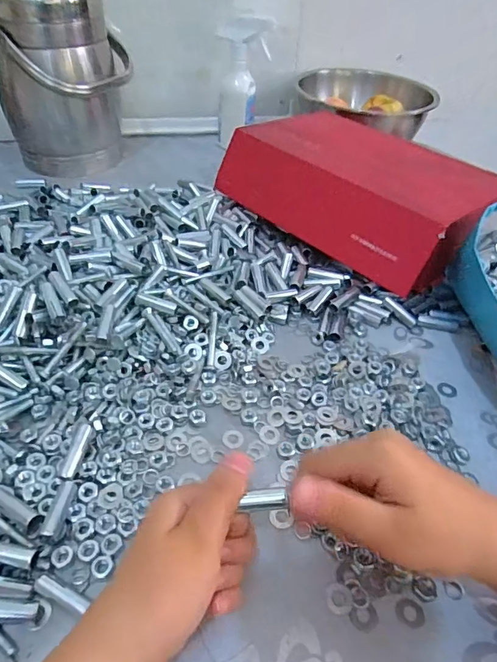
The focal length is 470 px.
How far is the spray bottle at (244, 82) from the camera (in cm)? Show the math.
Endpoints: (226, 21), (226, 148)
Actual size ≈ 20.0 cm
Apparent size = 148 − 21 = 127 px
Depth = focal length × actual size ÷ apparent size = 470 × 20.0 ÷ 127 = 74.0 cm
